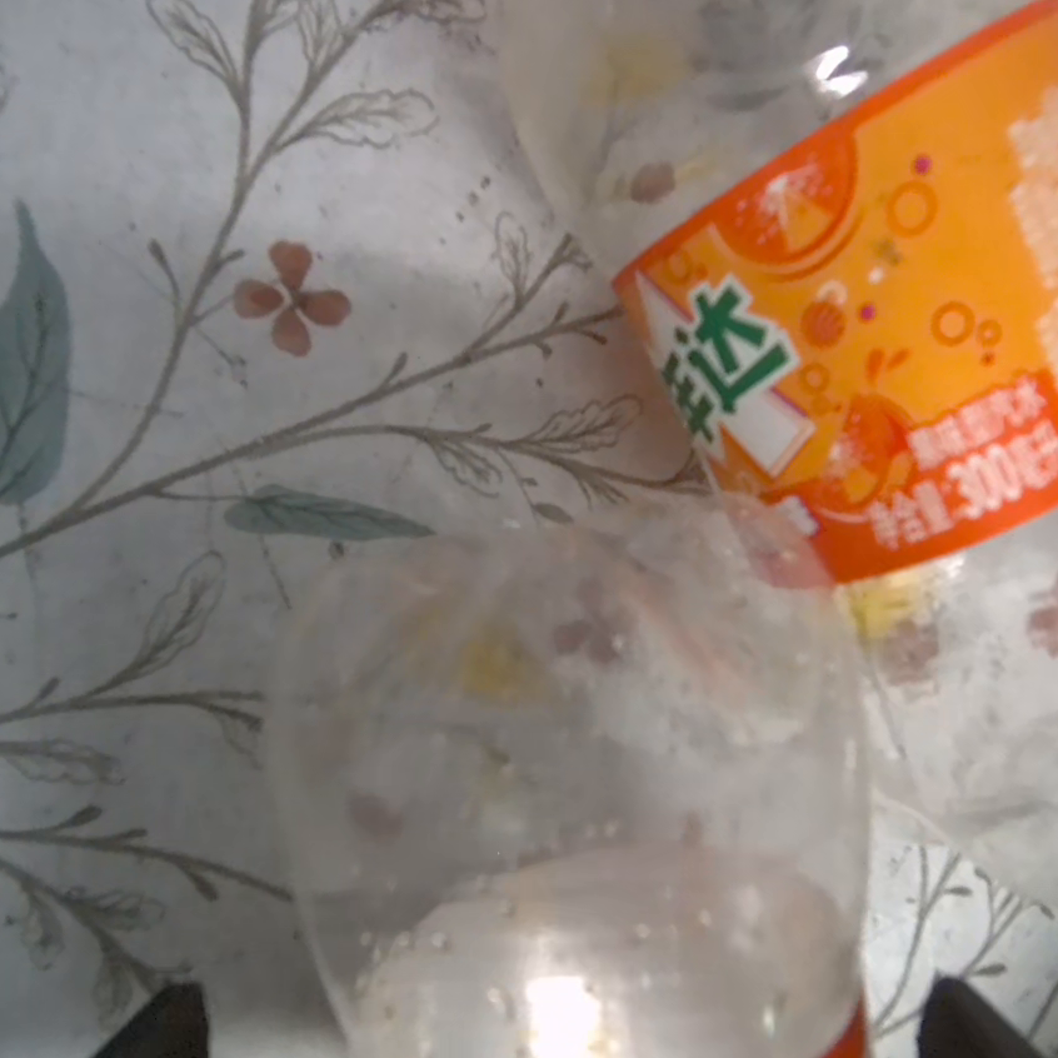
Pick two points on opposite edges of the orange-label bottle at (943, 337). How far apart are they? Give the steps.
Physical size ≈ 4.1 cm
Edge pixels: (830, 125), (1037, 514)
Apparent size = √((1037 - 830)² + (514 - 125)²) = 441 px
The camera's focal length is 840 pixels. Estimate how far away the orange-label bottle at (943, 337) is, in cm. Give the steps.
Depth = focal length × physical size / apparent size = 840 × 4.1 / 441 = 7.8 cm
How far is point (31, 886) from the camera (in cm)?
10.8
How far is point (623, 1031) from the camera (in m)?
0.072
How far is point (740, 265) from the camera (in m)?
0.086
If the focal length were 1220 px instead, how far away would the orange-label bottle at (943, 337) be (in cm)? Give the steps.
Depth = focal length × physical size / apparent size = 1220 × 4.1 / 441 = 11.3 cm
